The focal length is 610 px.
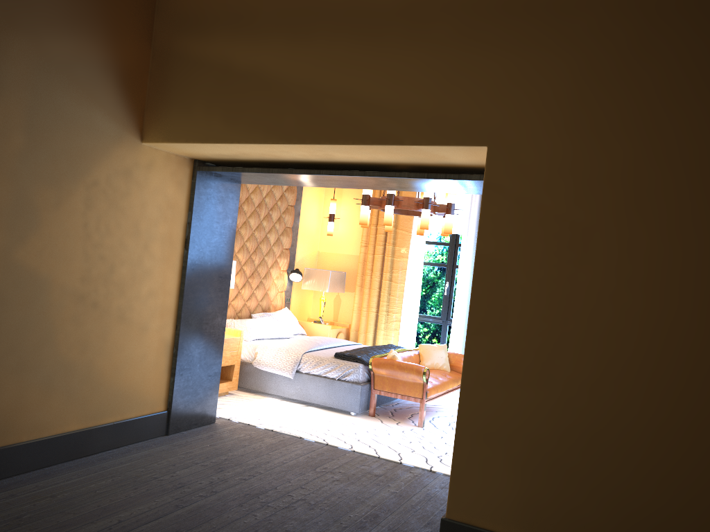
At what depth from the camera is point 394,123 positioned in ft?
11.5

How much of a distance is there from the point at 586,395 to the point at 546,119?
1407 millimetres

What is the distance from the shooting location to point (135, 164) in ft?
14.2

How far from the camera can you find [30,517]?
321 cm

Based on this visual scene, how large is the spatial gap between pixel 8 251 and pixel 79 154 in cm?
77

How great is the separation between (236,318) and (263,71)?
4043mm

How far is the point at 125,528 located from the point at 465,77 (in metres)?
3.00

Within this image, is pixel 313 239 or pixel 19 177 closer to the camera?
pixel 19 177

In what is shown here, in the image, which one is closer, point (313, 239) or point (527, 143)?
point (527, 143)

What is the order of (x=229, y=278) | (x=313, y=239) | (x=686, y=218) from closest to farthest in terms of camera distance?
1. (x=686, y=218)
2. (x=229, y=278)
3. (x=313, y=239)

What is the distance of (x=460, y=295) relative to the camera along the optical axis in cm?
816

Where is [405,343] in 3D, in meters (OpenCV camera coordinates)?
(0.70, 0.89, 8.42)

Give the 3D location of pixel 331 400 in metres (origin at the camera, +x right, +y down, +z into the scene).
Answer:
(-0.24, 1.23, 6.25)

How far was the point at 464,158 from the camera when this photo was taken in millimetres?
3655

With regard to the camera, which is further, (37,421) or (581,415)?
(37,421)

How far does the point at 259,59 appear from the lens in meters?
3.95

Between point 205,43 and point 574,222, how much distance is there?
8.85 feet

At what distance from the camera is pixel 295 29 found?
3835 millimetres

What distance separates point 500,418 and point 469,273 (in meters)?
4.97

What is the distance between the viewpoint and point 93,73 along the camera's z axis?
155 inches

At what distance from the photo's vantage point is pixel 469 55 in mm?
3339

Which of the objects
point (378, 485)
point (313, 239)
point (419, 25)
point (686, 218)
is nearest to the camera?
point (686, 218)

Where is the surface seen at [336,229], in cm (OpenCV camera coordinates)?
(-27, -73, 909)
